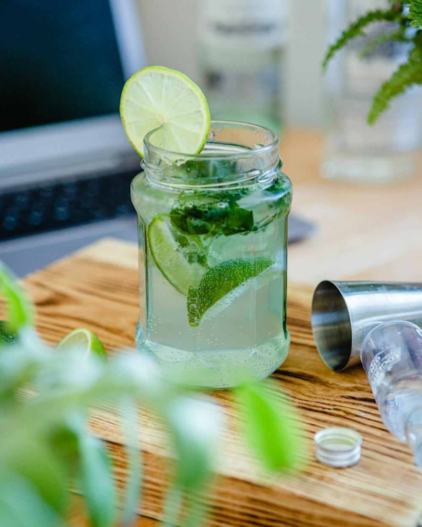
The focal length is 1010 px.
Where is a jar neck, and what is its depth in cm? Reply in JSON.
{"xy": [217, 159], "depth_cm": 47.7}
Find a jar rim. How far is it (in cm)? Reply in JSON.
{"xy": [218, 155], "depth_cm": 47.7}
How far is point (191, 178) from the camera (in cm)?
48.8
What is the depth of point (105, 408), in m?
0.51
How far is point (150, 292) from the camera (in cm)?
52.4
